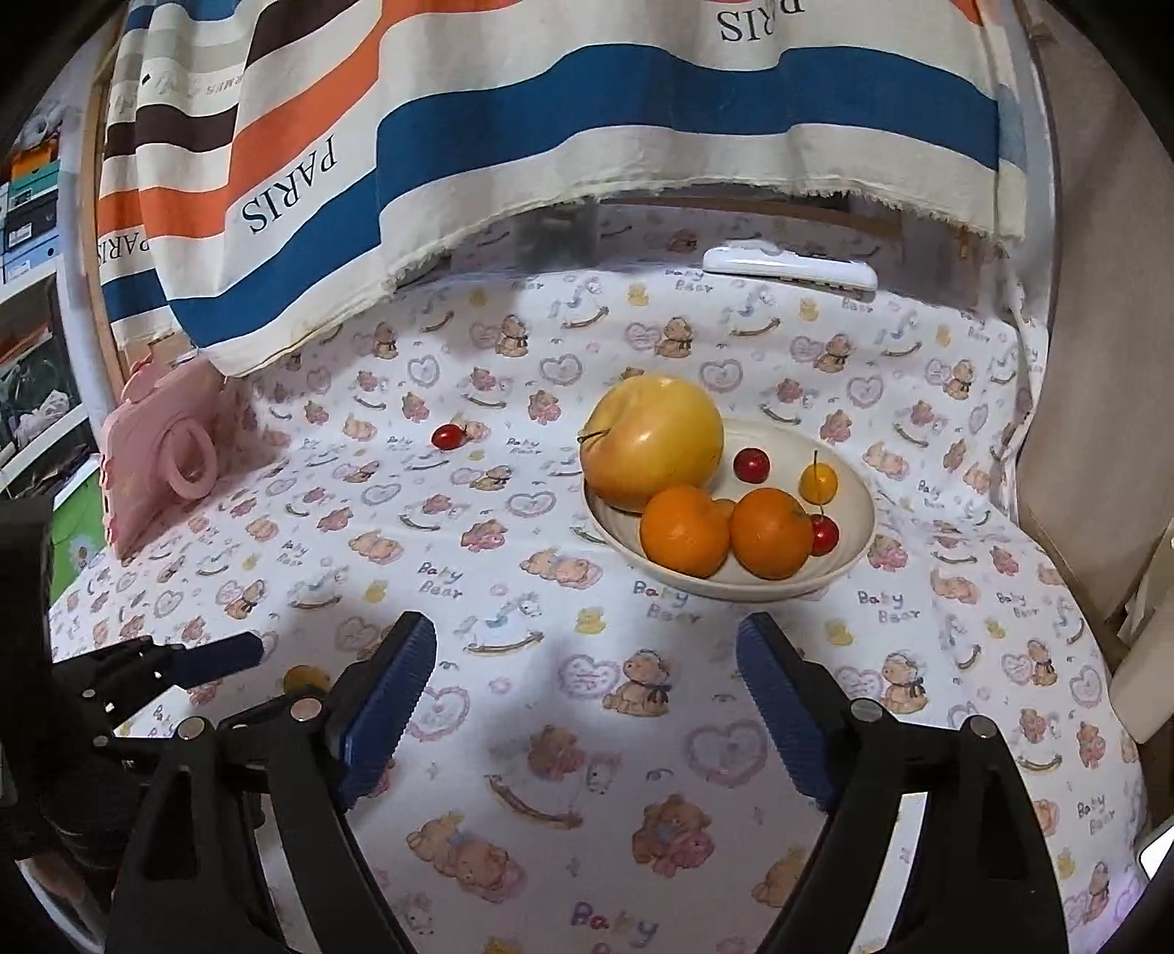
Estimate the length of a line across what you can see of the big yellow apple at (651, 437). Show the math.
Real size ≈ 8.7 cm
Edge pixels: (582, 467), (717, 410)
Size in the image = √((717 - 582)² + (467 - 410)²) = 147 px
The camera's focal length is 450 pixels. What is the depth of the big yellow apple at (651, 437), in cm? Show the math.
Distance from the camera = focal length · real size / size in the image = 450 · 8.7 / 147 = 26.6 cm
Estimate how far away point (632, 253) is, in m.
0.390
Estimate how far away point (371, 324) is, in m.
0.367
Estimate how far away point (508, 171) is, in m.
0.259
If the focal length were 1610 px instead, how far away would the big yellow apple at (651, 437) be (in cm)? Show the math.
Distance from the camera = focal length · real size / size in the image = 1610 · 8.7 / 147 = 95.3 cm
